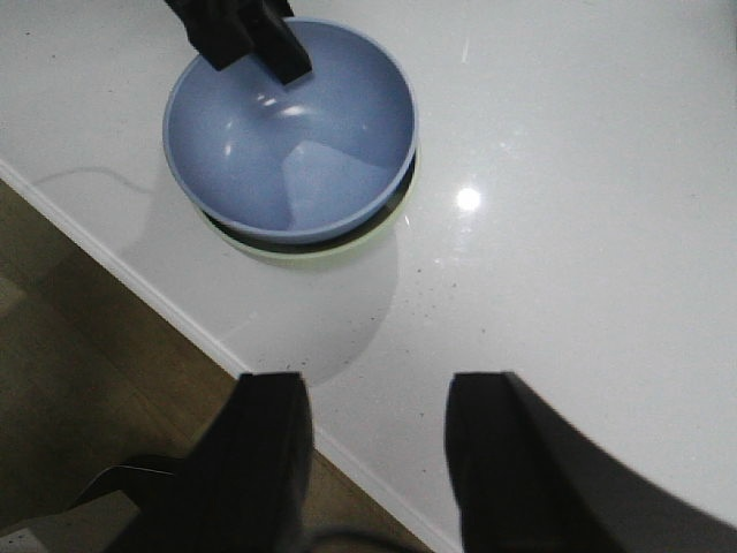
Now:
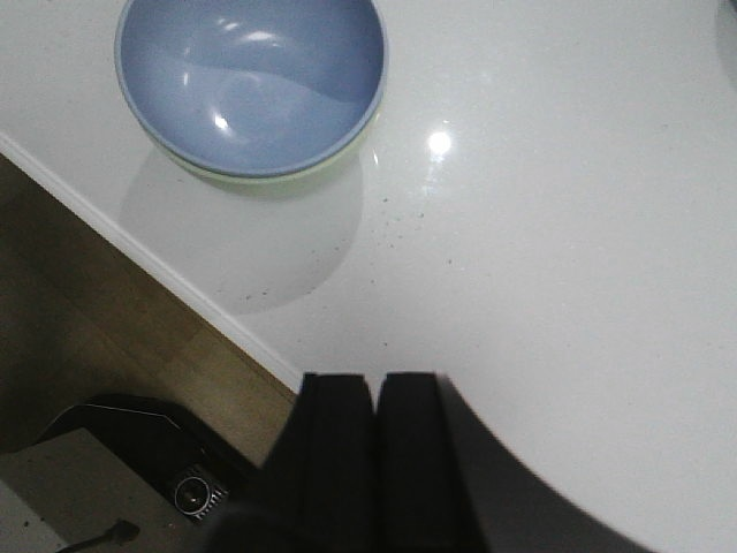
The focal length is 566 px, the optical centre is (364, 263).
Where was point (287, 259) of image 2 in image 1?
[324, 330]
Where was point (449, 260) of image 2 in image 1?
[483, 330]
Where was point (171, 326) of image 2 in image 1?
[206, 386]
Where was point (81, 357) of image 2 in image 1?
[119, 418]
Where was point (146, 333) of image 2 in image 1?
[183, 393]
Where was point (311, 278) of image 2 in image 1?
[348, 348]
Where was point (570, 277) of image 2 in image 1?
[605, 345]
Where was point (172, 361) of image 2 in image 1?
[207, 421]
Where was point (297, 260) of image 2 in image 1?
[334, 331]
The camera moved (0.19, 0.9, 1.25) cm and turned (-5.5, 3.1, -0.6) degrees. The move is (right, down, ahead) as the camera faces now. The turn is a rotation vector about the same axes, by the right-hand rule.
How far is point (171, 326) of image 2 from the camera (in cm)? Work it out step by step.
Same point in image 1: (206, 386)
Lens distortion: small
Without the rotation = (206, 386) rotated by (5.5, -3.1, 0.6) degrees = (174, 330)
Shift in y = 330 − 326 = 4 px, too small to triangulate
Depth ≈ 107.3 cm
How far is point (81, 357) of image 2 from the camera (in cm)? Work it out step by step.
Same point in image 1: (119, 418)
Lens distortion: small
Without the rotation = (119, 418) rotated by (5.5, -3.1, 0.6) degrees = (86, 361)
Shift in x = 86 − 81 = 5 px, too small to triangulate
Depth ≈ 104.8 cm
